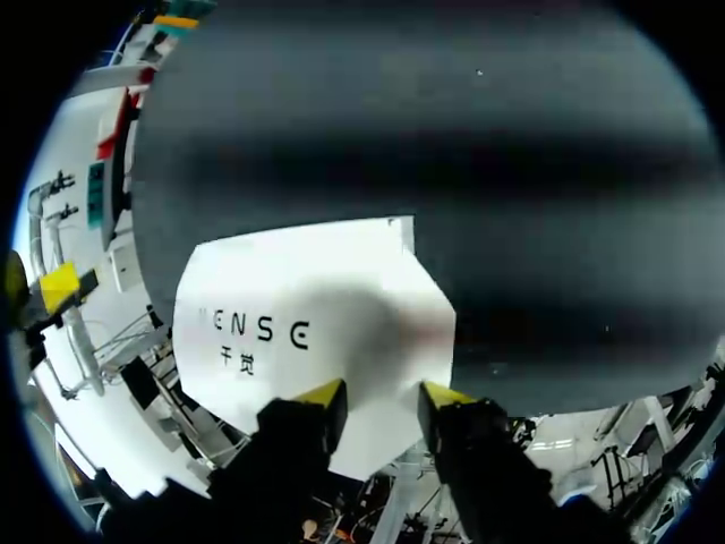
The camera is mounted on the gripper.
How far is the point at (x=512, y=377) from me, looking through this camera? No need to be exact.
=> 16 cm
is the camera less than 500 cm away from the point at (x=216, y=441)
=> Yes
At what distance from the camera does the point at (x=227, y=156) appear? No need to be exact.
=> 18 cm
